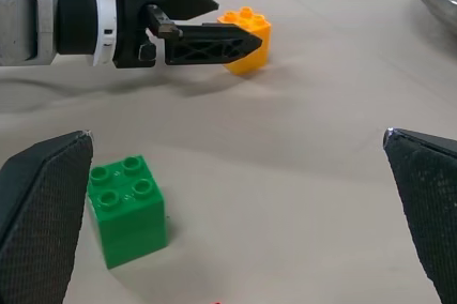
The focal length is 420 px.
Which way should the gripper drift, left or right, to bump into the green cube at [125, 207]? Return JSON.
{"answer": "left"}

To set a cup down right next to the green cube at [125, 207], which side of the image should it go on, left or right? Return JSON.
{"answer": "left"}

